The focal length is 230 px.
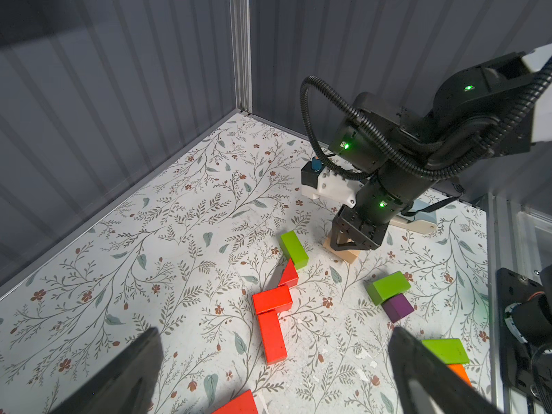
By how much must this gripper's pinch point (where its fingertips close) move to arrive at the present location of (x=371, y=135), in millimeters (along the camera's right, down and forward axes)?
(98, -118, 142)

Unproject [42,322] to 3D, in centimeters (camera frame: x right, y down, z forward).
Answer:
(-35.6, 16.4, 34.9)

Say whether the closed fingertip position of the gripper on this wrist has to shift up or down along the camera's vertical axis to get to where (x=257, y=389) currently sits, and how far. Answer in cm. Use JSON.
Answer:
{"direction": "down", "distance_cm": 18.4}

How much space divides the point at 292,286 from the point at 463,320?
0.289m

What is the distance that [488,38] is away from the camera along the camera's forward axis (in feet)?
1.366

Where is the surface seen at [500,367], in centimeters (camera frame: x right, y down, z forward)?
(33.8, 22.7, 35.2)

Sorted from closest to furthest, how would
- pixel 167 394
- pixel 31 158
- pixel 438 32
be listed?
pixel 167 394 < pixel 31 158 < pixel 438 32

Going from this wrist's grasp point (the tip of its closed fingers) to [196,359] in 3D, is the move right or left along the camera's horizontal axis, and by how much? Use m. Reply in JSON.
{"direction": "left", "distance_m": 0.114}

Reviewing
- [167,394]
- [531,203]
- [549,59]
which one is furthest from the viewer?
[531,203]

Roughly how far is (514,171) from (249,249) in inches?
24.05

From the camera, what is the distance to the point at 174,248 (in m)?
0.437

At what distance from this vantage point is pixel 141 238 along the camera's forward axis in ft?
1.457

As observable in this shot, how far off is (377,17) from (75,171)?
658 millimetres

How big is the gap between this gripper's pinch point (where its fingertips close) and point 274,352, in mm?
264

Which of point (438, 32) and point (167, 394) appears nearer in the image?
point (167, 394)

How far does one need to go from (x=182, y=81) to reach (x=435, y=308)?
27.02 inches

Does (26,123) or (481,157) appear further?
(26,123)

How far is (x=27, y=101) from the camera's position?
13.15 inches

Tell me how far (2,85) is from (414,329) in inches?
26.89

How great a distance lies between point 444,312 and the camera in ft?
1.302

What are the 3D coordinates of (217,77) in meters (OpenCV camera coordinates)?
(-0.164, -0.341, 0.650)

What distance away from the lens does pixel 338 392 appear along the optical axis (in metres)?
0.322

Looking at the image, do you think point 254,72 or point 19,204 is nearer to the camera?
point 19,204

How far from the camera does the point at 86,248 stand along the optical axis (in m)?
0.425

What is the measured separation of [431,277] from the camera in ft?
1.423

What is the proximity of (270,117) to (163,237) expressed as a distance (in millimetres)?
508

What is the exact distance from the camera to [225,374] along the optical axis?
1.069 feet
